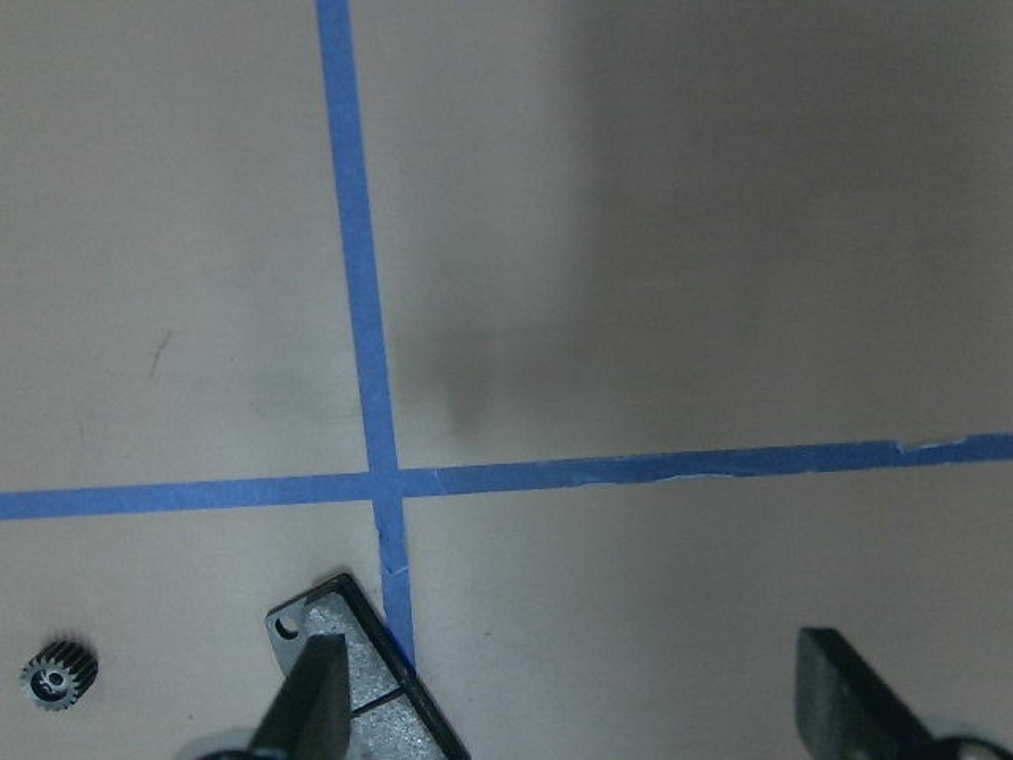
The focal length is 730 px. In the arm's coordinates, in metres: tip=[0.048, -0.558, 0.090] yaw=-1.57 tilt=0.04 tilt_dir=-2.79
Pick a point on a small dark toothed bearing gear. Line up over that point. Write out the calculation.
Small dark toothed bearing gear: at (60, 672)
Where the gripper would land: (544, 507)
Error right in the picture: about -0.170 m
Error up in the picture: about -0.054 m
Picture right, in the arm's axes = (cos(yaw), sin(yaw)) = (cos(-1.57), sin(-1.57)) = (0.001, -1.000)
Picture up, in the arm's axes = (-sin(yaw), cos(yaw)) = (1.000, 0.001)
Move = error right * picture right + error up * picture up = -0.170 * (0.001, -1.000) + (-0.054) * (1.000, 0.001) = (-0.054, 0.170) m
New position = tip + move = (0.048, -0.558) + (-0.054, 0.170) = (-0.006, -0.388) m
Length of the move = sqrt((-0.054)^2 + 0.170^2) = 0.178 m
Lined up already (within 0.02 m)? 0.178 >= 0.02, so no
